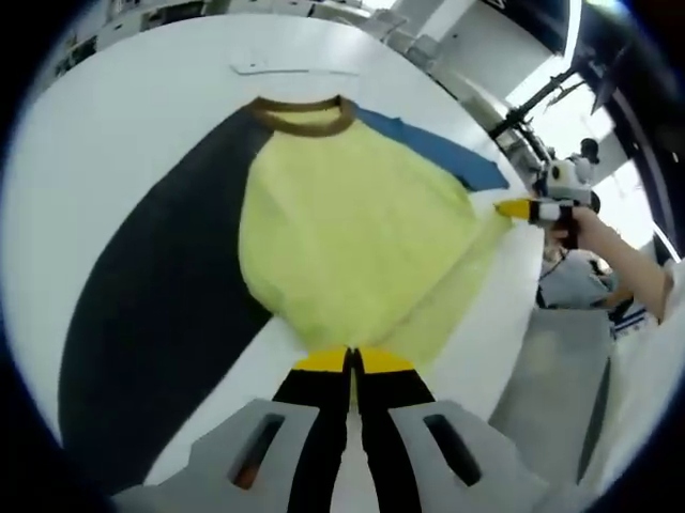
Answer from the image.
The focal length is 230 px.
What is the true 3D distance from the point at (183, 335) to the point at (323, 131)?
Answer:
237 mm
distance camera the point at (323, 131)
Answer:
230 mm
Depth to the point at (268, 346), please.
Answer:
134 mm
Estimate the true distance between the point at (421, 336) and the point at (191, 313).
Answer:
179 mm
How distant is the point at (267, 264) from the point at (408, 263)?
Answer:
125 mm
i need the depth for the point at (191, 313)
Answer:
116 mm
